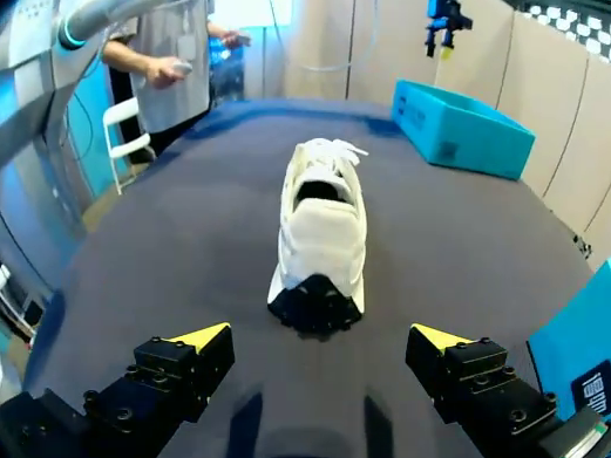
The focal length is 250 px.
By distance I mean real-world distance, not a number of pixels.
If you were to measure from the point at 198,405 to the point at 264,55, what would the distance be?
7.220ft

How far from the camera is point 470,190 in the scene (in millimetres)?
408

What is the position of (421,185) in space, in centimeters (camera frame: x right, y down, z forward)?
(20.9, -8.1, 41.0)

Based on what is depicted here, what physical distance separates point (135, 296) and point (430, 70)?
206.4 centimetres

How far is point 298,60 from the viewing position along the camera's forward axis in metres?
1.647

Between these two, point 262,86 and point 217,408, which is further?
point 262,86

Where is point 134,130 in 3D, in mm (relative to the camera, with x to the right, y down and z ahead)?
(-1591, -917, 1748)

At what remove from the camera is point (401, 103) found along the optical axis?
626 millimetres

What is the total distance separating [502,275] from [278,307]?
0.952ft

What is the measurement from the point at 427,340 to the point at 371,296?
0.156 m

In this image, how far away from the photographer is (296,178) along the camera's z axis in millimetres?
224

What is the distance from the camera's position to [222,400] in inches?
6.29

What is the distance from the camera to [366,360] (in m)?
0.189

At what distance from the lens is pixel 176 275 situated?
10.14 inches

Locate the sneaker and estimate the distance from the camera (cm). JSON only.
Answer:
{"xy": [319, 233], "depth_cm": 15.7}

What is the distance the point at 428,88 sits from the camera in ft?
2.156

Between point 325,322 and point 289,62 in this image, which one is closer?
point 325,322

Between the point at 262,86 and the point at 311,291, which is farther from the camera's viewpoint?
the point at 262,86
